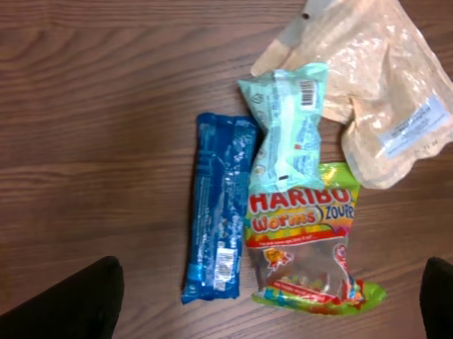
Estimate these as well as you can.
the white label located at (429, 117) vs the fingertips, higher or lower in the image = higher
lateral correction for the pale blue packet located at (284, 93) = right
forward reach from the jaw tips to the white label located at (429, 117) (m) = 0.240
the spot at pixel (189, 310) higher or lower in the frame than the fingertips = lower
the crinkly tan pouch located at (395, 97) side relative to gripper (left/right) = right
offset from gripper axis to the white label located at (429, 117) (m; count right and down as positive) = (0.164, 0.030)
